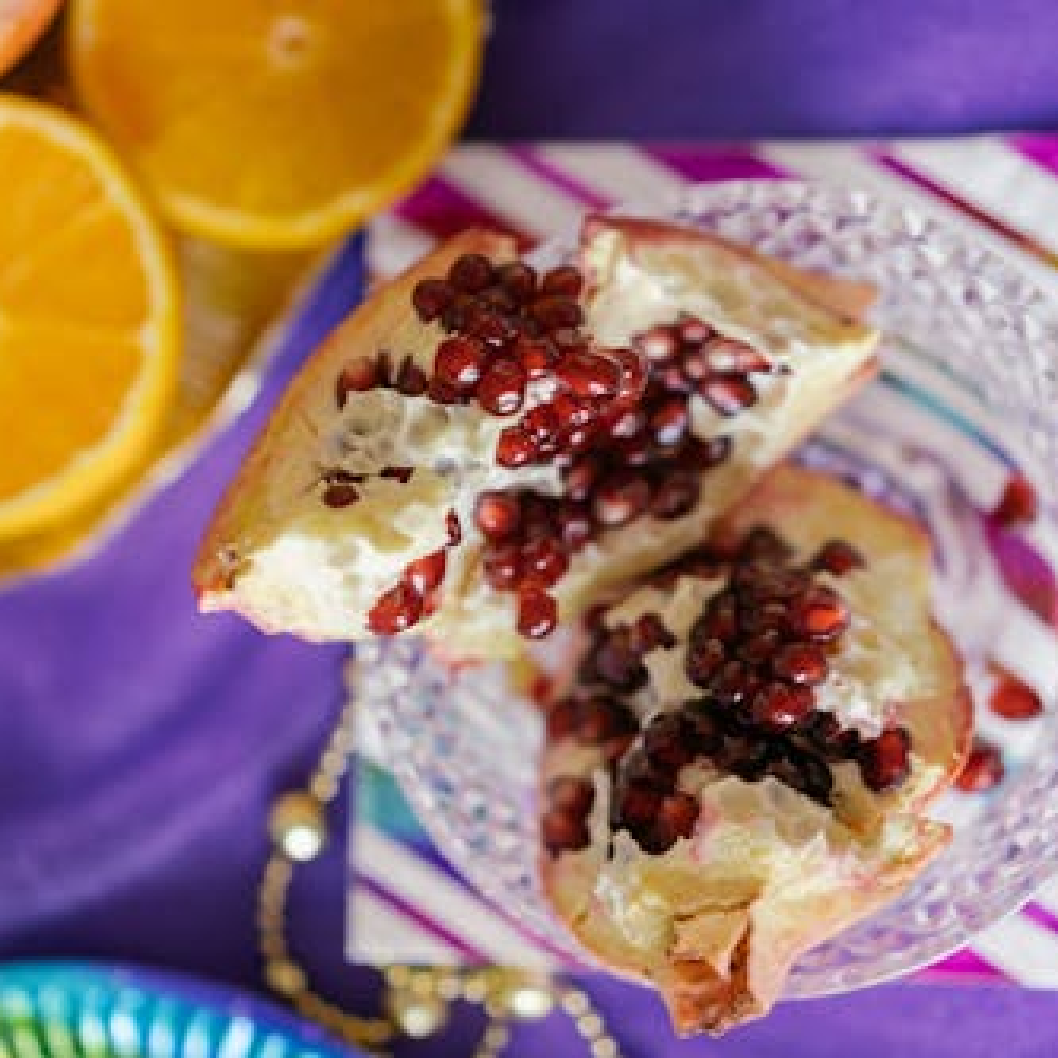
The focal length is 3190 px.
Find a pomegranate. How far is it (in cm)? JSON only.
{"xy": [532, 436], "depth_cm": 53.1}
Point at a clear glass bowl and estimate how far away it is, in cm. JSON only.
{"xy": [938, 468], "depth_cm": 60.3}
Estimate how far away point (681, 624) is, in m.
0.557
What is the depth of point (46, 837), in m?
0.636
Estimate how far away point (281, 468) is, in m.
0.540
